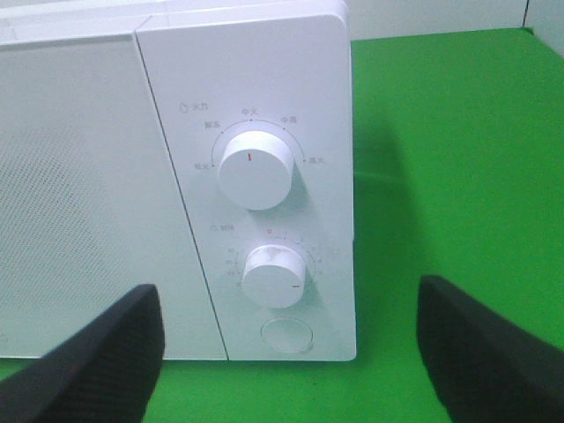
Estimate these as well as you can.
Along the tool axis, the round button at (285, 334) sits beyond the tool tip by 14.7 centimetres.
